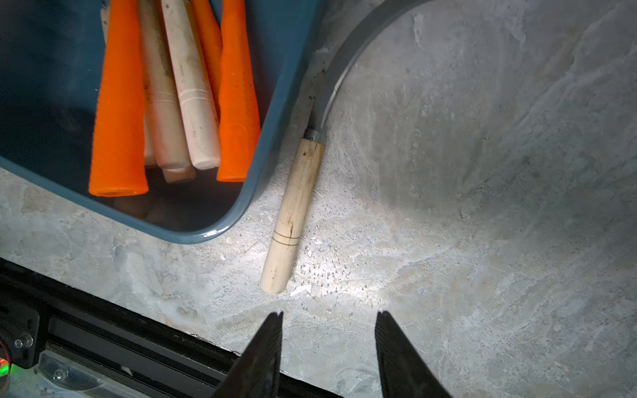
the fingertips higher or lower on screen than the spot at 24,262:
Lower.
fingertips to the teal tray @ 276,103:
11.2cm.
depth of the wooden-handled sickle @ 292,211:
18.5cm.
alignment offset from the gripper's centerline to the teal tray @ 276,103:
2.9cm to the left, 7.5cm up.
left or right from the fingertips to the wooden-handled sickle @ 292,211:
Left.
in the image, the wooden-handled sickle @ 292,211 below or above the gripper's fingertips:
Above.
